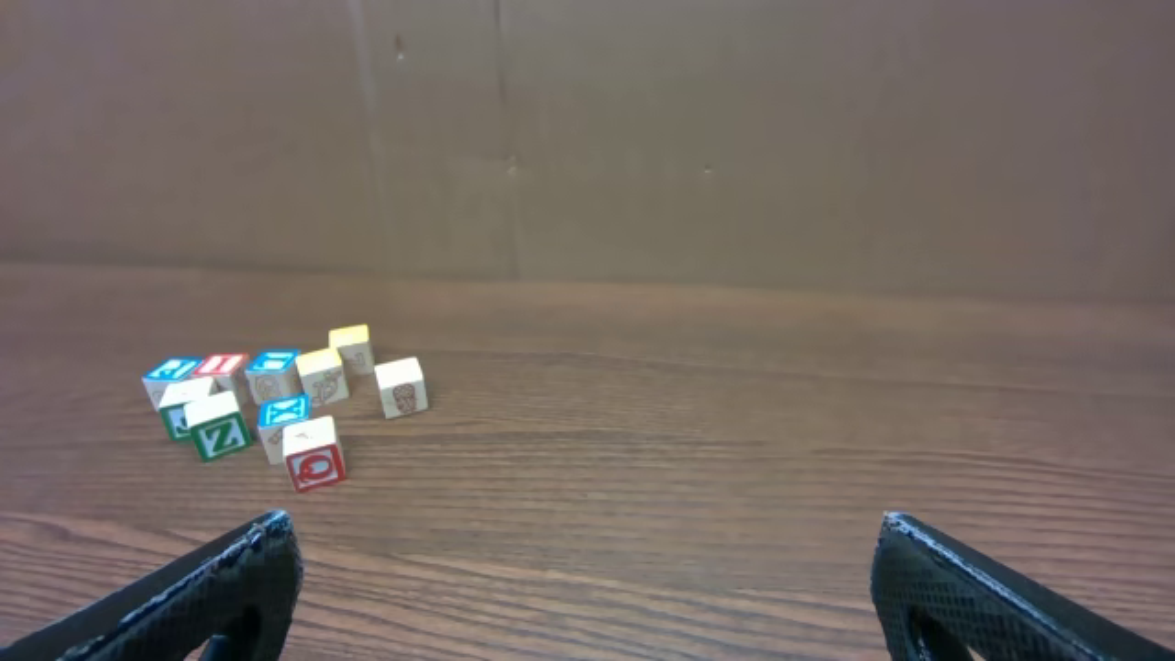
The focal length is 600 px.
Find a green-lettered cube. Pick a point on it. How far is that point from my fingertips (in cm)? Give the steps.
Where the fingertips would meet: at (580, 546), depth ≈ 9.5 cm
Green-lettered cube: at (217, 430), depth ≈ 38.7 cm
Forward = object depth − fingertip depth = 38.7 − 9.5 = 29.2 cm
Right of the fingertips ≈ -23.8 cm
Down from the fingertips ≈ 3.2 cm
Straight-line distance = √(forward² + right² + down²) = √(29.2² + (-23.8)² + 3.2²) = 37.8 cm
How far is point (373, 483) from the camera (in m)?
0.37
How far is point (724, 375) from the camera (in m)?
0.47
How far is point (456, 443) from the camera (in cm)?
40.0
